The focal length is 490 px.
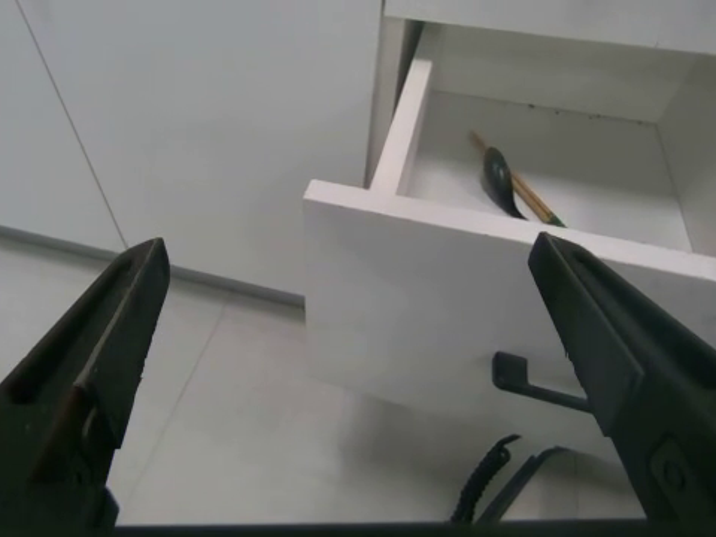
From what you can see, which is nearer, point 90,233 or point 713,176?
point 713,176

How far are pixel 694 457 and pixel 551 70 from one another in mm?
643

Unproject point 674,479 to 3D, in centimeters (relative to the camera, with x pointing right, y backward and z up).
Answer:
(5.2, -8.3, -3.5)

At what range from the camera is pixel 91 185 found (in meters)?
0.654

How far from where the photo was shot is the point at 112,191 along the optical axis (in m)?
0.653

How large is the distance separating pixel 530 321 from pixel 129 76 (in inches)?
18.74

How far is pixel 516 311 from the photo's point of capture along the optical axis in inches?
10.81

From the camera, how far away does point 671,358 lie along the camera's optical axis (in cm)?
9.1

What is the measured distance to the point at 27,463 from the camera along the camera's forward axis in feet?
0.211

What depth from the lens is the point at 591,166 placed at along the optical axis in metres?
0.588

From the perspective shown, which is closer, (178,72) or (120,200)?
(178,72)

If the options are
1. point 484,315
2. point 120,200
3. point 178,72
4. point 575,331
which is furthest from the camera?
point 120,200

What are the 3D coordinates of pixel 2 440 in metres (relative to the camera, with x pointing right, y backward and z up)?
(-0.053, -0.067, -0.026)

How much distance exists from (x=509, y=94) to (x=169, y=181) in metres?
0.464

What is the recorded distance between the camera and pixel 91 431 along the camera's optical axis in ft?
0.261

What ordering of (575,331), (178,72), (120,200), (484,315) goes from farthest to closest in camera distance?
(120,200) > (178,72) > (484,315) > (575,331)

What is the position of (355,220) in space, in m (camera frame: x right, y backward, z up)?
(-0.002, -0.246, 0.024)

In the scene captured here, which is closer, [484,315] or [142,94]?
[484,315]

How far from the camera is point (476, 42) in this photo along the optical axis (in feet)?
2.021

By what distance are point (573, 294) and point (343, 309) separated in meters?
0.206

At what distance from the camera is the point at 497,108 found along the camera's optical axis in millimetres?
657

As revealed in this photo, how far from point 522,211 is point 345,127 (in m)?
0.210

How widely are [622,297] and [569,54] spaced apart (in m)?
0.602
